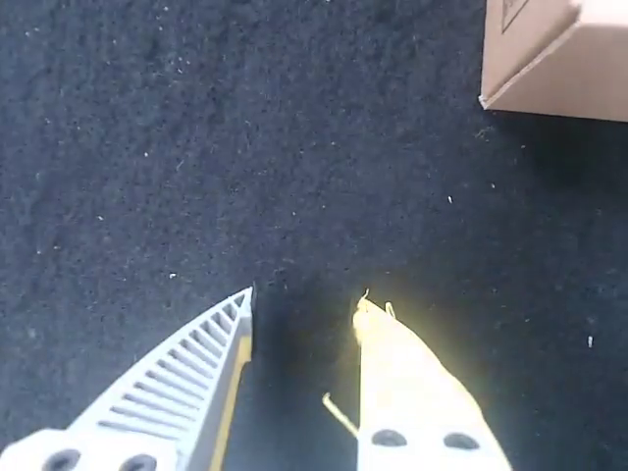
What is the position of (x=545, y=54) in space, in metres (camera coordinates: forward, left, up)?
(0.102, -0.055, 0.040)

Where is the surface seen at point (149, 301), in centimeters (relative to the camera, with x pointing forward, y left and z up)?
(13.9, 4.7, -2.3)

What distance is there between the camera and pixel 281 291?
13.8cm

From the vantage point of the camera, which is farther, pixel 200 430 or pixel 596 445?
pixel 596 445

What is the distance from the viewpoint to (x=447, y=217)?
0.138m

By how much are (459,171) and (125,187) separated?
0.106 m

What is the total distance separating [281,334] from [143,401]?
0.193 ft

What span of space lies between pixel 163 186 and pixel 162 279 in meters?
0.029

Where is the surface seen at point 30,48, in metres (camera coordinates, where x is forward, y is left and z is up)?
(0.146, 0.088, 0.059)

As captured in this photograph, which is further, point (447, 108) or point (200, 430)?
point (447, 108)

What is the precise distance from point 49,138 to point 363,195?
102mm

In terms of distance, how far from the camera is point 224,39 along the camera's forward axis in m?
0.145

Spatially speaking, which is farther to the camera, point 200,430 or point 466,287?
point 466,287

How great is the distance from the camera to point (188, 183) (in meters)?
0.142

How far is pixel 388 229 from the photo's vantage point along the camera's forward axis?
0.455 feet

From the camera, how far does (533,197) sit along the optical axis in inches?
5.44

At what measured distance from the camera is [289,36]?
0.473 feet

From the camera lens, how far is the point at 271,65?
143 mm

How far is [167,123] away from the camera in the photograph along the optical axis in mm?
143

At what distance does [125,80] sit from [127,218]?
1.76 inches

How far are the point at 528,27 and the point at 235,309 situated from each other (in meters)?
0.100
